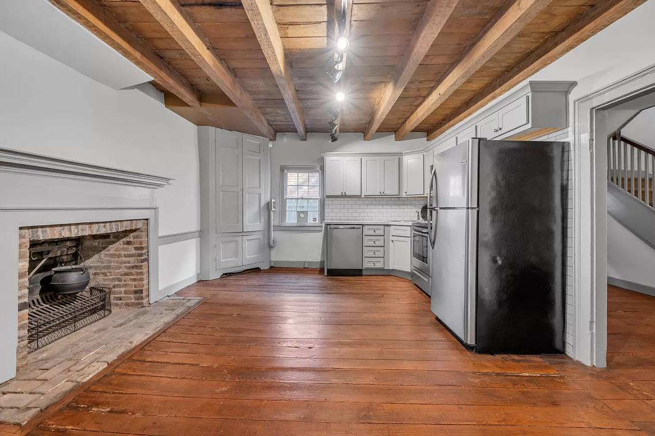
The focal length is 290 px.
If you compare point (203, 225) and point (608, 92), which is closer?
point (608, 92)

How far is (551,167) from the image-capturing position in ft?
7.38

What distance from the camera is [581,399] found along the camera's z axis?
5.63ft

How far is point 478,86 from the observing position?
334 cm

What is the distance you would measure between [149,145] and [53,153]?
3.75ft

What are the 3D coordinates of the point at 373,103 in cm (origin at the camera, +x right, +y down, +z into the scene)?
(62, -156, 391)

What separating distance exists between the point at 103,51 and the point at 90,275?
7.30 feet

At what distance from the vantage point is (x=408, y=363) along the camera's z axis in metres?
2.11

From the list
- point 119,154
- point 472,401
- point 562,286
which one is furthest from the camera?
point 119,154

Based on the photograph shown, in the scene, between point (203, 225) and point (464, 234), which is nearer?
point (464, 234)

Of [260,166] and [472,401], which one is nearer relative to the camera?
[472,401]

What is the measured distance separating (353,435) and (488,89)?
12.0 feet

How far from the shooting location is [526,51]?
2.56 meters

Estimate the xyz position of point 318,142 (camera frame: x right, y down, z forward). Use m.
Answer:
(-0.18, -1.46, 5.54)

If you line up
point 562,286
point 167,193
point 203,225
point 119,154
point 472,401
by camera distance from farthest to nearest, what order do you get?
point 203,225
point 167,193
point 119,154
point 562,286
point 472,401

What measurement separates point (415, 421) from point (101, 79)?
3.59m

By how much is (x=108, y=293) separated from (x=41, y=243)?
30.0 inches

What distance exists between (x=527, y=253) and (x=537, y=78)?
163 centimetres

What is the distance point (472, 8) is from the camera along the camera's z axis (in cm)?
203

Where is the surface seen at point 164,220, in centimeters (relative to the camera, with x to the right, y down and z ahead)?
(-202, 4, 357)

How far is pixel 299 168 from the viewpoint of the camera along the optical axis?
557 cm

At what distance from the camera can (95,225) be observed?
2529 millimetres

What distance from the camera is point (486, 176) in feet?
7.48
